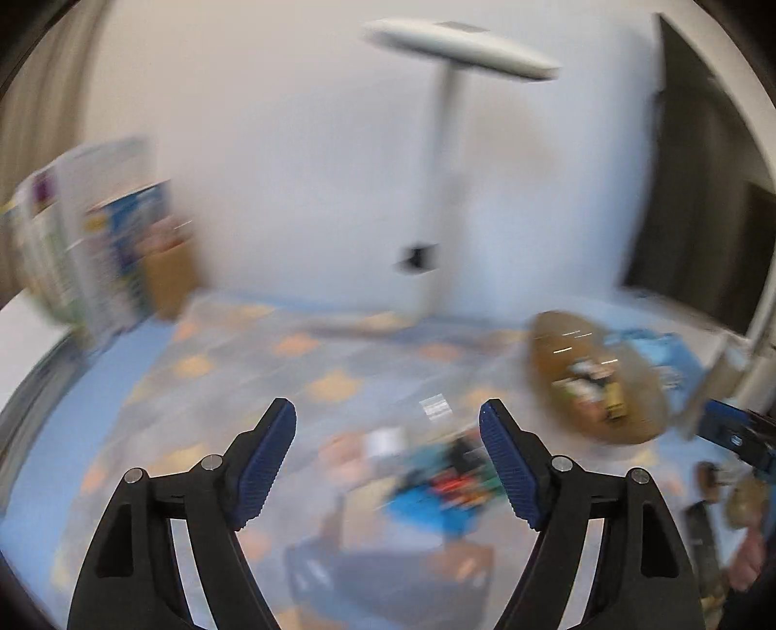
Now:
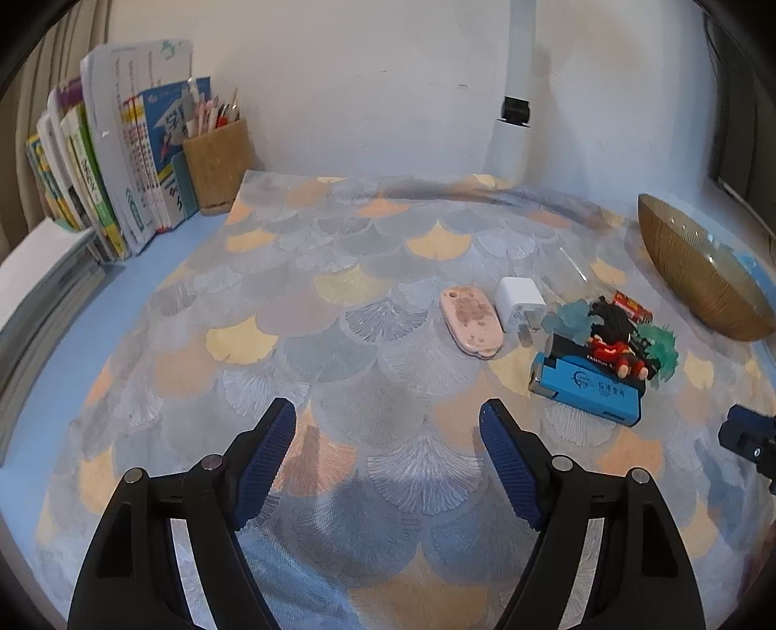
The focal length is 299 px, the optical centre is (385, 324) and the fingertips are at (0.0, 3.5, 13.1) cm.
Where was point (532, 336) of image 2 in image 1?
[394, 470]
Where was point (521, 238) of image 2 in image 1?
[409, 378]
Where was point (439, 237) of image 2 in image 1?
[340, 378]
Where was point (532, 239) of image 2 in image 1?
[419, 377]
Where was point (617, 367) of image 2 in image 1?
[452, 499]
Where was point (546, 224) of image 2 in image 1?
[438, 358]
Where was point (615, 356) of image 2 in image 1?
[455, 489]
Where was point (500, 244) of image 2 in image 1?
[387, 387]
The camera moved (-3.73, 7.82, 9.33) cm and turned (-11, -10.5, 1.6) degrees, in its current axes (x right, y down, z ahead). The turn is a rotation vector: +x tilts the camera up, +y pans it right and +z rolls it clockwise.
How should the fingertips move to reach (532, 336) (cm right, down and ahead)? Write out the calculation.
In image 1: (394, 470)
Lens distortion: too large to triangulate
Depth by eye ≈ 18.9 cm
Right of the camera ≈ 10.2 cm
Down from the camera ≈ 0.8 cm
From the fingertips = (right, down, depth) - fingertips = (10.2, 0.8, 18.9) - (0.0, 3.5, 13.1) = (10.2, -2.7, 5.8) cm
Between the fingers? no
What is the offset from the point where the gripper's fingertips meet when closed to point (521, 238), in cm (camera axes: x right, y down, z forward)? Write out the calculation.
In image 1: (409, 378)
Lens distortion: too large to triangulate
Depth by eye ≈ 25.2 cm
Right of the camera ≈ 12.8 cm
Down from the camera ≈ -8.0 cm
From the fingertips = (right, down, depth) - fingertips = (12.8, -8.0, 25.2) - (0.0, 3.5, 13.1) = (12.8, -11.5, 12.1) cm
Between the fingers? no
